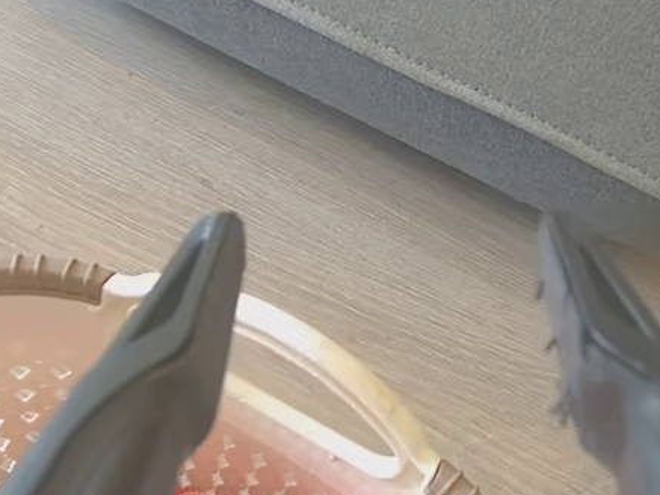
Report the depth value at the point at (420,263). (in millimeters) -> 460
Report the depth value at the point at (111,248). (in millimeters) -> 424
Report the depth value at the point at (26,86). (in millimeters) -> 478
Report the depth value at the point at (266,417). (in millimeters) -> 242
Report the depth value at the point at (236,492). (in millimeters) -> 272
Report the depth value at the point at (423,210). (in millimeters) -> 484
